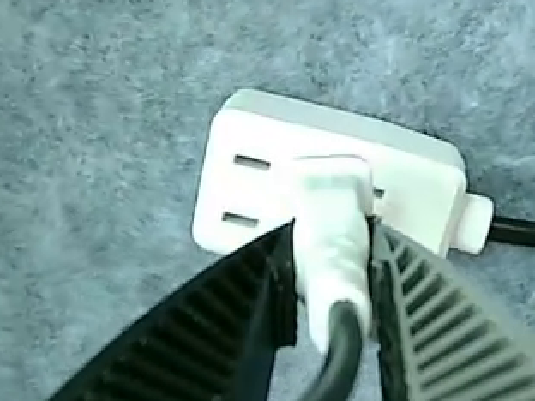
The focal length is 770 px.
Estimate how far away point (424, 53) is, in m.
0.152
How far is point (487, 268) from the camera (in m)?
0.167
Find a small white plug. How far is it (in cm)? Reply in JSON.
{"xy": [331, 237], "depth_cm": 12.4}
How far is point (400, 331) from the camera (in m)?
0.105
